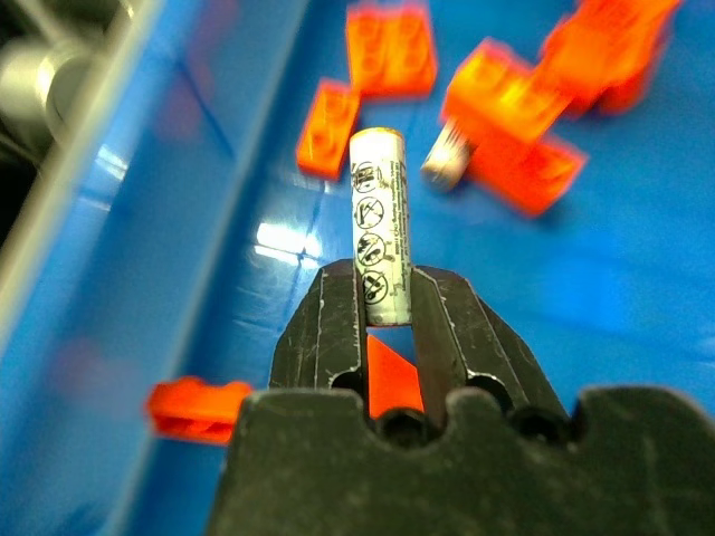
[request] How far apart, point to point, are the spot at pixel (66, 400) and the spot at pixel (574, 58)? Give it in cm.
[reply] 19.1 cm
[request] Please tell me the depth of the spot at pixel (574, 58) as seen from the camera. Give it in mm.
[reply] 160 mm
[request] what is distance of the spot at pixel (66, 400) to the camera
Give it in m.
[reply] 0.097 m
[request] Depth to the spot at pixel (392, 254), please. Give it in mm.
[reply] 112 mm
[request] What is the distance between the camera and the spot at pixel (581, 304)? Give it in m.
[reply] 0.155 m
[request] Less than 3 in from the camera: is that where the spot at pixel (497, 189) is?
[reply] Nope
